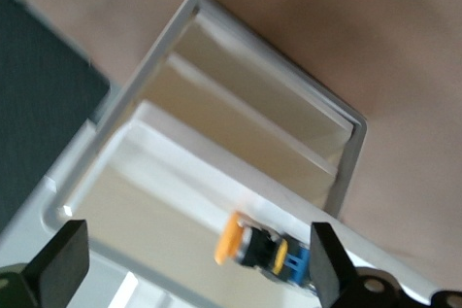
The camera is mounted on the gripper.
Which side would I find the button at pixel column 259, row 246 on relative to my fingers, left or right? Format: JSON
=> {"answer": "right"}
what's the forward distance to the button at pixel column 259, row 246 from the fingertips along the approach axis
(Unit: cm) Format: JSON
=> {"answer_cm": 7.6}
